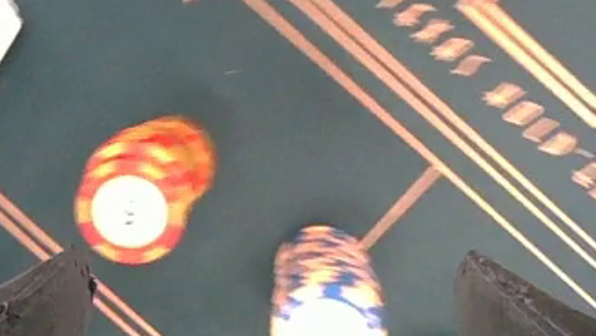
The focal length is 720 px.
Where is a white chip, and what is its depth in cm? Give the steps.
Location: (132, 210)
Endpoints: (92, 212), (168, 212)
Span in the image = 168 - 92 = 76 px
True span ≈ 2.9 cm
Depth = focal length × true span / span in the image = 720 × 2.9 / 76 = 27.5 cm
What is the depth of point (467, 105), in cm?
30.8
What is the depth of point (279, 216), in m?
0.328
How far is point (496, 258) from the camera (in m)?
0.318
